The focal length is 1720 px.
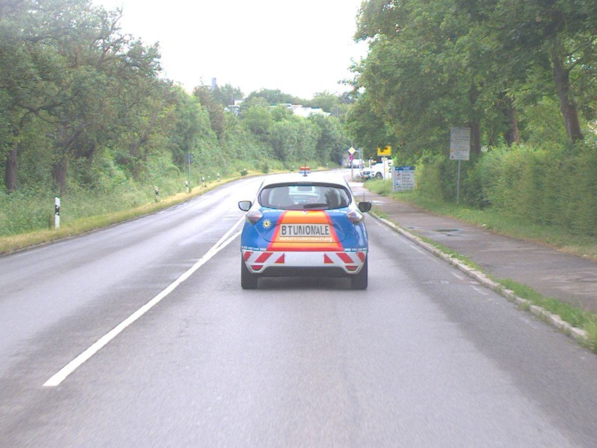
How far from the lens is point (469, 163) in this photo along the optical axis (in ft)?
231

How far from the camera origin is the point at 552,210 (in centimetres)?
4534

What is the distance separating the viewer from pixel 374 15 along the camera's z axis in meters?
67.3

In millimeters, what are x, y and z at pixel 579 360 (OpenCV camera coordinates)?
(2300, 1110, 14023)

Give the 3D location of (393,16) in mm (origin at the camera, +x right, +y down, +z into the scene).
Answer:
(3681, -7952, 66195)

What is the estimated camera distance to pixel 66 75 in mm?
57063

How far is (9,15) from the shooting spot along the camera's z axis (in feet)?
147

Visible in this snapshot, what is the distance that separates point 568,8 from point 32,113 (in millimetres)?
31135

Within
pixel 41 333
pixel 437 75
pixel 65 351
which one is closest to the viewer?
pixel 65 351

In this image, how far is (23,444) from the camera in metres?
9.65

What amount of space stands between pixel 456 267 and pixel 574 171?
14.9 m

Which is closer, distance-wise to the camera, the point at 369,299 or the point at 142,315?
the point at 142,315

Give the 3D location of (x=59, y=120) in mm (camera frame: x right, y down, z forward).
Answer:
(-9480, -4076, 68113)

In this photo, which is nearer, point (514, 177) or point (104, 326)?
point (104, 326)

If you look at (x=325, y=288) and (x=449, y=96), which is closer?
(x=325, y=288)

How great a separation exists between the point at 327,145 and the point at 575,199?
21481 mm

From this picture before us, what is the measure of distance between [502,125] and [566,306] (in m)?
50.7

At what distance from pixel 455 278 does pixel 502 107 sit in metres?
34.8

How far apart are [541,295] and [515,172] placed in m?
34.2

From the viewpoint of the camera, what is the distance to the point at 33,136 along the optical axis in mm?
64420

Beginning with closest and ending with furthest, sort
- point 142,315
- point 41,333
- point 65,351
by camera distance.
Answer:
point 65,351 < point 41,333 < point 142,315

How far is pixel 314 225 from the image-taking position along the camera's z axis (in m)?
21.8

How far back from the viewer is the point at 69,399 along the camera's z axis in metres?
11.4
